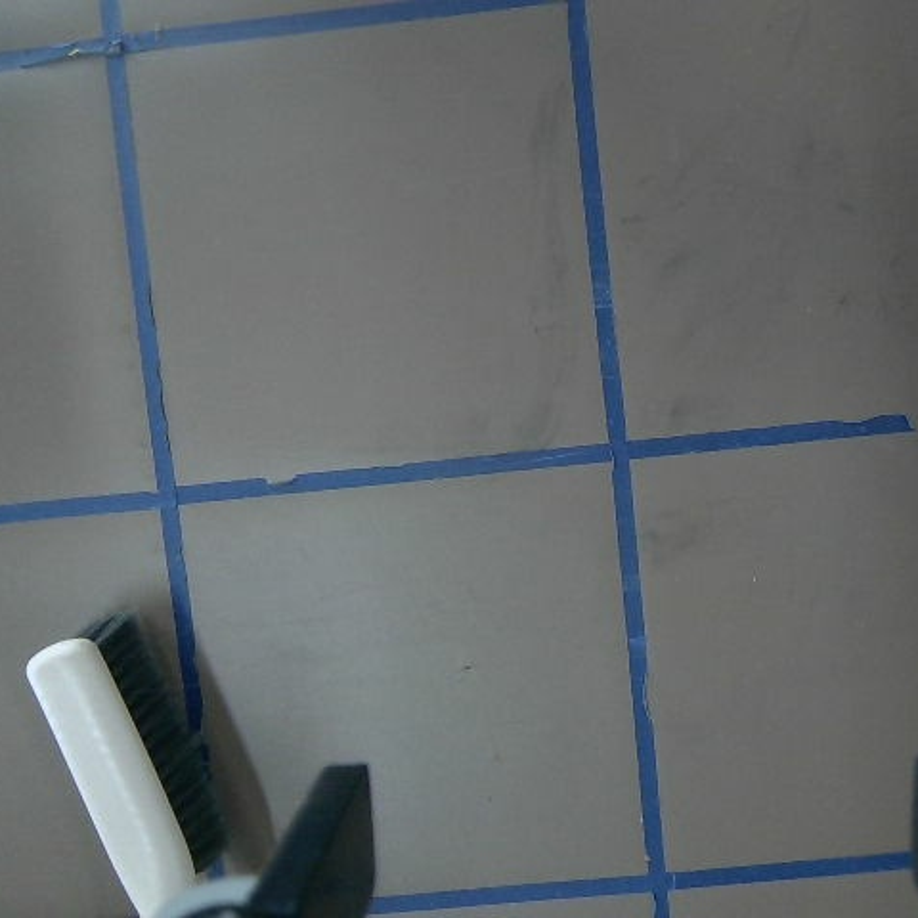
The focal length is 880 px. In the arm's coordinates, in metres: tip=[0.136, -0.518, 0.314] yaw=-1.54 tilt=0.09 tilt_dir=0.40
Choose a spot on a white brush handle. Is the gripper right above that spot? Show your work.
White brush handle: at (102, 746)
Spot straight below the gripper: (616, 561)
Offset right in the picture ≈ -0.252 m
Offset up in the picture ≈ -0.081 m
Picture right, in the arm's axes = (cos(yaw), sin(yaw)) = (cos(-1.54), sin(-1.54)) = (0.031, -1.000)
Picture up, in the arm's axes = (-sin(yaw), cos(yaw)) = (1.000, 0.031)
Move = offset right × picture right + offset up × picture up = -0.252 × (0.031, -1.000) + (-0.081) × (1.000, 0.031) = (-0.089, 0.249) m
Goal = tip + move = (0.136, -0.518) + (-0.089, 0.249) = (0.047, -0.269) m
Length of the move = √((-0.089)² + 0.249²) = 0.264 m
Lined up (within 0.02 m)? 0.264 ≥ 0.02, so no
